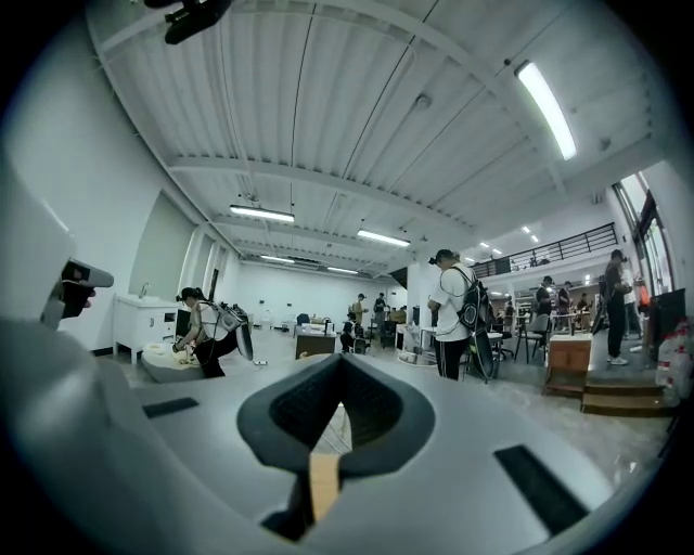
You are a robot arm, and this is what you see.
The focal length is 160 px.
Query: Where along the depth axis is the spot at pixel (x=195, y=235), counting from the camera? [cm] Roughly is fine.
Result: 299 centimeters.
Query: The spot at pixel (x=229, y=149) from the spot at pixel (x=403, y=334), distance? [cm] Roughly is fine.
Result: 497 centimeters.
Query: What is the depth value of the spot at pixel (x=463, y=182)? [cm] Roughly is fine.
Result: 182 centimeters.
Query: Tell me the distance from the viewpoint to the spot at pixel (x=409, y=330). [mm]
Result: 3839 millimeters.
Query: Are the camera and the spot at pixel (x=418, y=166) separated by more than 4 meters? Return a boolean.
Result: False
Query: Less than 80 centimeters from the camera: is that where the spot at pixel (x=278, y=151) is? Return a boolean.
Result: False
